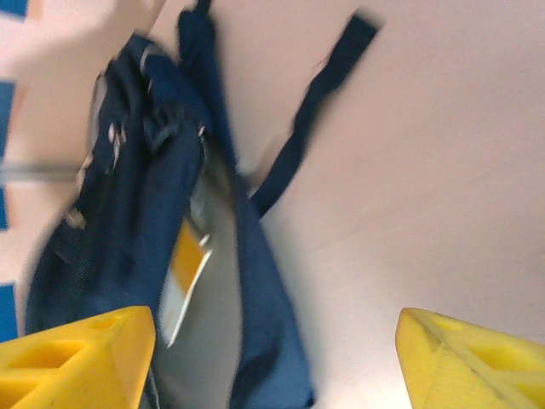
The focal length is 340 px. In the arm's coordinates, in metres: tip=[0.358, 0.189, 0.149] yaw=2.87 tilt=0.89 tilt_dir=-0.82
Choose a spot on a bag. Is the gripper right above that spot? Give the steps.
Bag: at (153, 187)
Spot straight below the gripper: (451, 258)
Gap right in the image: about -0.216 m
Gap up in the image: about 0.038 m
Image right, in the arm's axes = (cos(yaw), sin(yaw)) = (cos(2.87), sin(2.87)) = (-0.963, 0.268)
Image up, in the arm's axes = (-sin(yaw), cos(yaw)) = (-0.268, -0.963)
Move = gap right * image right + gap up * image up = -0.216 * (-0.963, 0.268) + 0.038 * (-0.268, -0.963) = (0.198, -0.094) m
Target = tip + move = (0.358, 0.189) + (0.198, -0.094) = (0.556, 0.095) m
Distance to move = sqrt(0.198^2 + (-0.094)^2) = 0.219 m
Lined up (within 0.02 m)? 0.219 >= 0.02, so no
